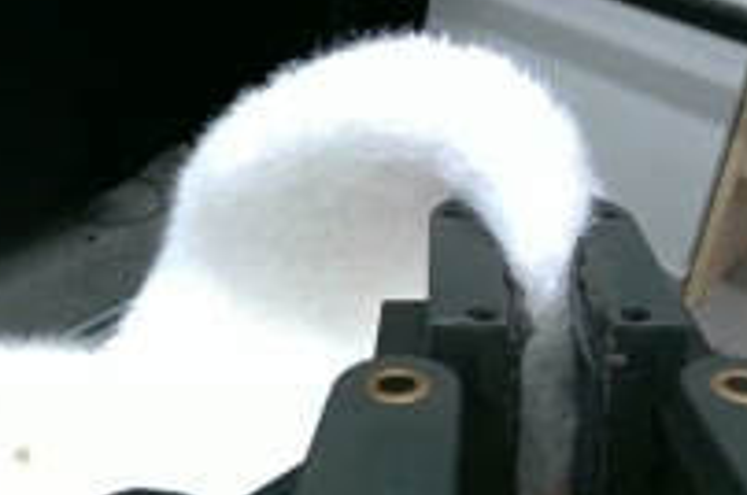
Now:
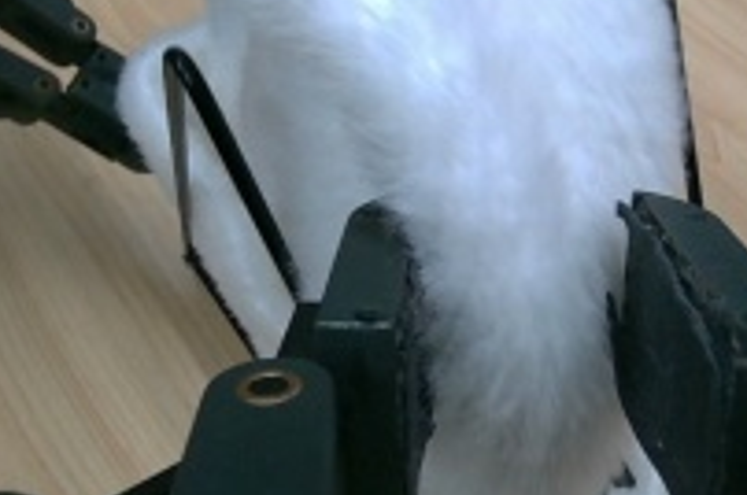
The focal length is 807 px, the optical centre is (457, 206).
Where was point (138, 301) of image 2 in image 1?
out of view
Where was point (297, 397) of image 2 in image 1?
on the gripper
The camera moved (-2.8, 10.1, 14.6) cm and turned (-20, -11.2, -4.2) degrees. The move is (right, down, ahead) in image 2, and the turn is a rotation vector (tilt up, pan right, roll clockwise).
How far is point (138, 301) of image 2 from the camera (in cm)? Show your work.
In image 1: out of view, so can't triangulate
Depth by eye ≈ 29.6 cm
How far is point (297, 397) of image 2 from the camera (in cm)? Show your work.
In image 1: it moves with the camera, so can't triangulate
Depth by eye ≈ 6.5 cm
